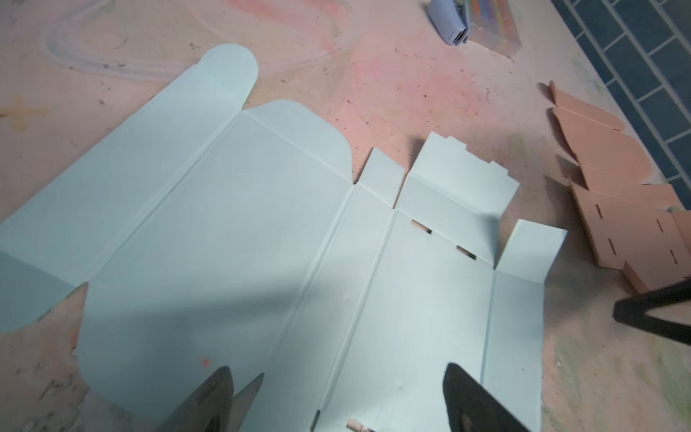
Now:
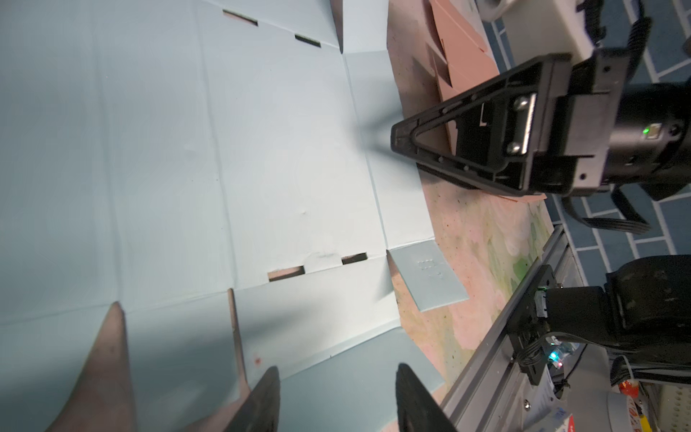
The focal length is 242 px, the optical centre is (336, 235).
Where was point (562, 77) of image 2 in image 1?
out of view
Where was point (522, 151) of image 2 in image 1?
out of view
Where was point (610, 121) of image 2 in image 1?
out of view
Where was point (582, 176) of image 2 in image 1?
out of view
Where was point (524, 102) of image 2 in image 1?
out of view
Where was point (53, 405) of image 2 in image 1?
out of view
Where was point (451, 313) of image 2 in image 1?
out of view
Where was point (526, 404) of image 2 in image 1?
out of view
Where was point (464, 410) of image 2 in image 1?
out of view
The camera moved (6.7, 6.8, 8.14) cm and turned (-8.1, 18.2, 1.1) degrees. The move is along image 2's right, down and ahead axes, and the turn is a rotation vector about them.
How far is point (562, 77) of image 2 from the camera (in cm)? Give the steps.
Same point in image 1: out of view, so can't triangulate
Depth ≈ 12.3 cm
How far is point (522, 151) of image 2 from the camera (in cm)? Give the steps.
Same point in image 1: out of view, so can't triangulate
Depth ≈ 13.3 cm
